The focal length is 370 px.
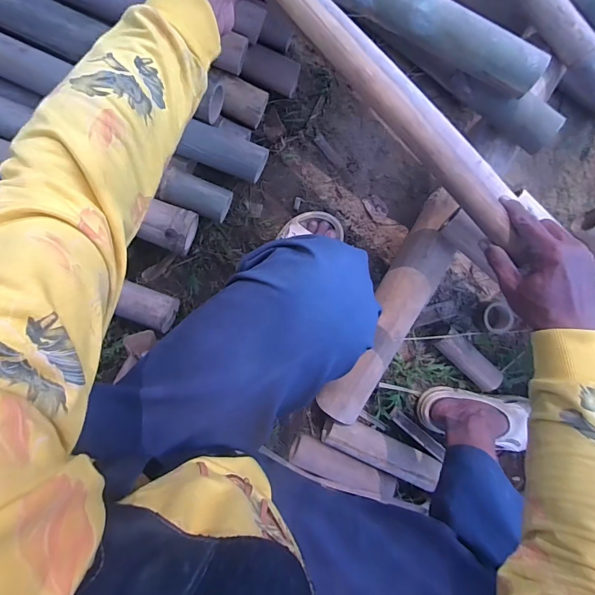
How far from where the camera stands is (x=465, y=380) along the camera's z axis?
75.9 cm

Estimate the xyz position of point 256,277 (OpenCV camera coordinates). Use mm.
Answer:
(-32, -16, 294)

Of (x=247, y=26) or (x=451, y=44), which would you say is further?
(x=247, y=26)

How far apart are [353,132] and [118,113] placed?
541mm

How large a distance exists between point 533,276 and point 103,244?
15.03 inches

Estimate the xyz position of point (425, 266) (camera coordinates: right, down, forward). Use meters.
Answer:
(0.226, -0.055, 0.650)

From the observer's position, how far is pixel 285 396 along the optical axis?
294 mm

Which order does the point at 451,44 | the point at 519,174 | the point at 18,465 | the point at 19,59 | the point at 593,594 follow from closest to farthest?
the point at 18,465 < the point at 593,594 < the point at 451,44 < the point at 19,59 < the point at 519,174

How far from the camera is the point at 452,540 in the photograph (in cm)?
41.5

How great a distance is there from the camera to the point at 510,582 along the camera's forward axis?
1.022 ft

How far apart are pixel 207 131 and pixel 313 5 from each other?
0.953 ft

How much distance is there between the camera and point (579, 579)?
0.940 feet

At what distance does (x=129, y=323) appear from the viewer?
28.28 inches

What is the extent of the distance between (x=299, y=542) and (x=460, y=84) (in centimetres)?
65.4

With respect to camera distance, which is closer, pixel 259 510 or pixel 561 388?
pixel 259 510

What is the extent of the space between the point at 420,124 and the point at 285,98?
39.2 cm

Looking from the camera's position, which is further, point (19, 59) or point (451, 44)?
point (19, 59)

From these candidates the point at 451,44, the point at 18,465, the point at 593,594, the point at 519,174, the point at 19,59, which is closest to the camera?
the point at 18,465

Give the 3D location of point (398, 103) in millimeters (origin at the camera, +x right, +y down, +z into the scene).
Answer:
(107, -204, 391)

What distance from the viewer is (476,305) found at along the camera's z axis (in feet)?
2.504

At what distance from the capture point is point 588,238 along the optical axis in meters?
0.567

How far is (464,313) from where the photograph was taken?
76.9 cm

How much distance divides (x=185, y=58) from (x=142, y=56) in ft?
0.131
